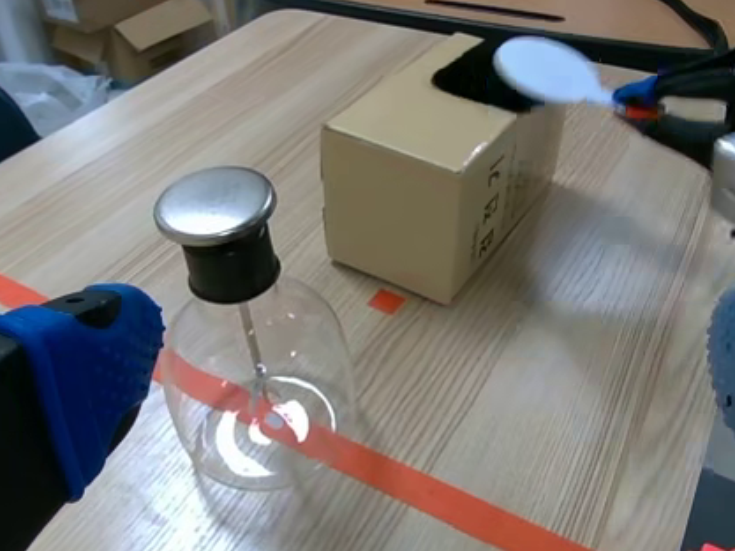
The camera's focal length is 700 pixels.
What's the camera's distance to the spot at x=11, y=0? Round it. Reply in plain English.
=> The camera is separated from the spot at x=11, y=0 by 219 centimetres.
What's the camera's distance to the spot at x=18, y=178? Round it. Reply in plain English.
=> The camera is separated from the spot at x=18, y=178 by 58 centimetres.
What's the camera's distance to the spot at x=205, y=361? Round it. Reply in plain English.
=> The camera is separated from the spot at x=205, y=361 by 31 centimetres.
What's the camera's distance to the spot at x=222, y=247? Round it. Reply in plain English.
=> The camera is separated from the spot at x=222, y=247 by 27 centimetres.
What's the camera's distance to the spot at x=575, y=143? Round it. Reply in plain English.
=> The camera is separated from the spot at x=575, y=143 by 59 centimetres.
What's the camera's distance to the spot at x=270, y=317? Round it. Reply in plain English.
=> The camera is separated from the spot at x=270, y=317 by 31 centimetres.
